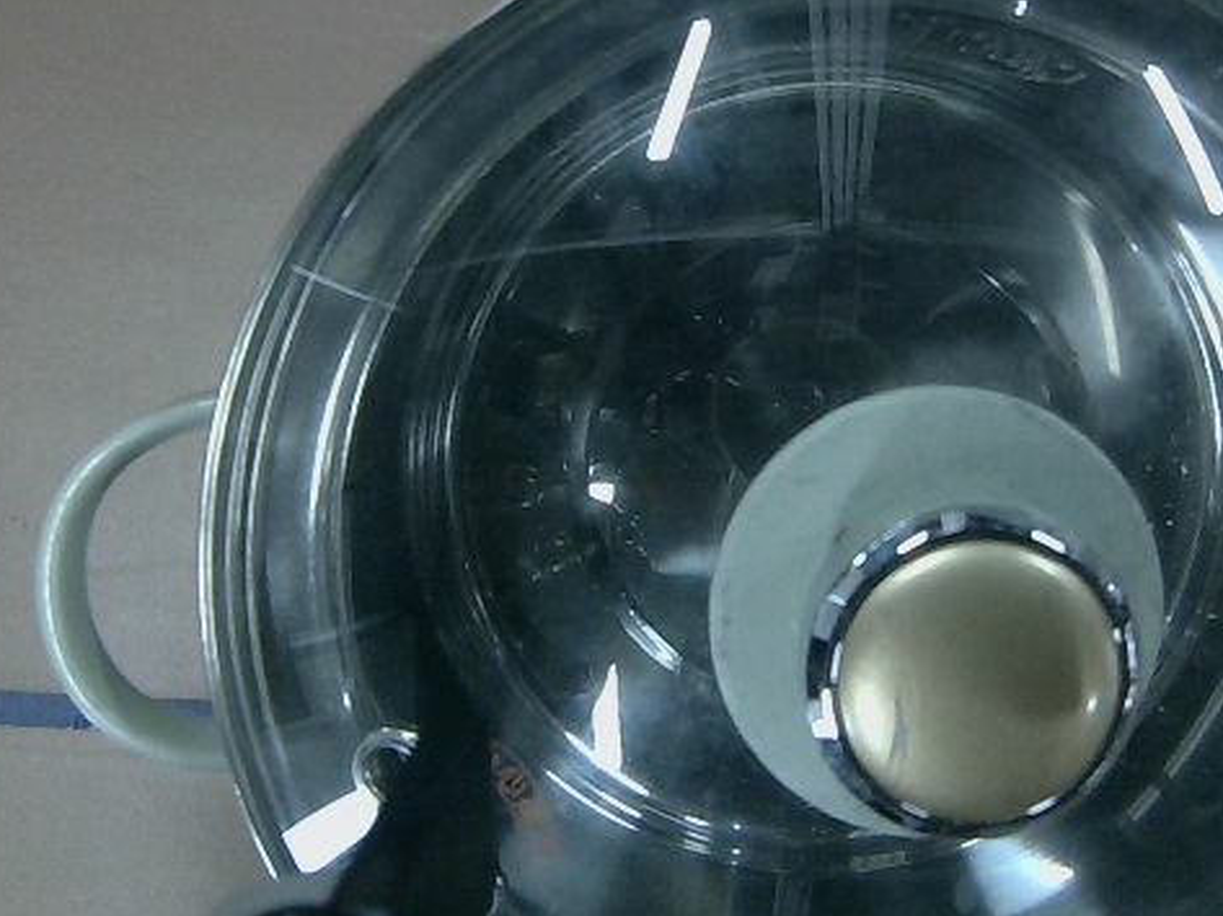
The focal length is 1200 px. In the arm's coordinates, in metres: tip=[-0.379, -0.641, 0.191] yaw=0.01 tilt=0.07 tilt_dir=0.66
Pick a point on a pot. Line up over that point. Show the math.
Pot: pixel (965, 485)
Where the gripper would land: (849, 736)
Error right in the picture ≈ 0.019 m
Error up in the picture ≈ 0.031 m
Picture right, in the arm's axes = (cos(yaw), sin(yaw)) = (cos(0.01), sin(0.01)) = (1.000, 0.010)
Picture up, in the arm's axes = (-sin(yaw), cos(yaw)) = (-0.010, 1.000)
Move = error right · picture right + error up · picture up = 0.019 · (1.000, 0.010) + 0.031 · (-0.010, 1.000) = (0.019, 0.031) m
Goal = tip + move = (-0.379, -0.641) + (0.019, 0.031) = (-0.360, -0.610) m
Length of the move = √(0.019² + 0.031²) = 0.036 m
Already lined up (within 0.02 m)? 0.036 ≥ 0.02, so no
